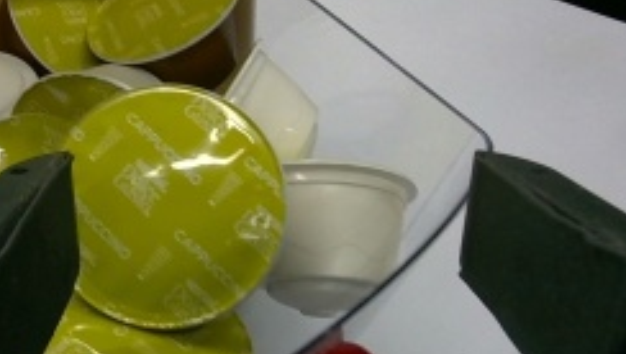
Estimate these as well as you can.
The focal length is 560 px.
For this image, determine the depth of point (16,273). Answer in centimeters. 6.8 cm
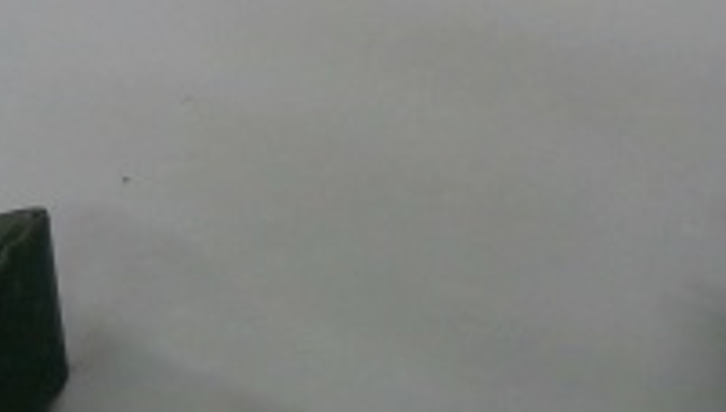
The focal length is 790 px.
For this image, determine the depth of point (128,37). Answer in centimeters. 13.8 cm
